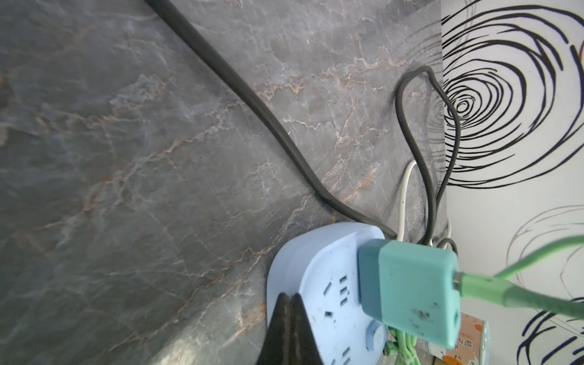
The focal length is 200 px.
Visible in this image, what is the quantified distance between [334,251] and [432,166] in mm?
301

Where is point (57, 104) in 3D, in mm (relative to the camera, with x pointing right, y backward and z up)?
(-76, -66, 25)

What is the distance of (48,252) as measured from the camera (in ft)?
0.215

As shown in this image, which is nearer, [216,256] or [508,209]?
[216,256]

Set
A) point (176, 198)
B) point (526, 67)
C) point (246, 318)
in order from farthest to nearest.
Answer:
point (526, 67), point (246, 318), point (176, 198)

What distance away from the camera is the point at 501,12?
0.343 meters

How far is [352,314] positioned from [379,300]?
0.020m

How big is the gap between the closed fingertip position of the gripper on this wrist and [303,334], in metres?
0.028

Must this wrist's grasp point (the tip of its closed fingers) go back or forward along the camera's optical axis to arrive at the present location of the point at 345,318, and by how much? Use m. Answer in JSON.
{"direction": "forward", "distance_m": 0.024}

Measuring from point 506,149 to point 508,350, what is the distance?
36.5cm

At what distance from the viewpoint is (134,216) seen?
0.262ft

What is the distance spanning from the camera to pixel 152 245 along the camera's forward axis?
0.084 metres

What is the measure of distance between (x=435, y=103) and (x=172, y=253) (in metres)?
0.410

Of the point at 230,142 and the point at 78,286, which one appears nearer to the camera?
the point at 78,286

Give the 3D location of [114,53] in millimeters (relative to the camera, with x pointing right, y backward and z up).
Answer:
(-65, -75, 46)

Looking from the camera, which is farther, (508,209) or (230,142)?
(508,209)

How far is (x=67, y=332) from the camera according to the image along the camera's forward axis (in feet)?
0.224

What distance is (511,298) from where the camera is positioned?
0.084m

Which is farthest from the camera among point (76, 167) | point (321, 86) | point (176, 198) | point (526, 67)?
point (526, 67)

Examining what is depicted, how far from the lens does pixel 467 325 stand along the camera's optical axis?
29.8 centimetres

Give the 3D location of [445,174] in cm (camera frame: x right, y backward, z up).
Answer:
(28.5, -37.4, 1.8)

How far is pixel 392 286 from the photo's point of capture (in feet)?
0.362

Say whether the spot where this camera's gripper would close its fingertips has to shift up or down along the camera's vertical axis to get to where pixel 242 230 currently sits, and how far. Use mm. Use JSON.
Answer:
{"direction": "up", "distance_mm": 27}

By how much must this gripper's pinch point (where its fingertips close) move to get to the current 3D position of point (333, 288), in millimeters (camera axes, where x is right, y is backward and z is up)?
(24, -17, -3)

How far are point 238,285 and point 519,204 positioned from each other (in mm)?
500

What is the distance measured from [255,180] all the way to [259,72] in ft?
0.190

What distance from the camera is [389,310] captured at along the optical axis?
0.113 m
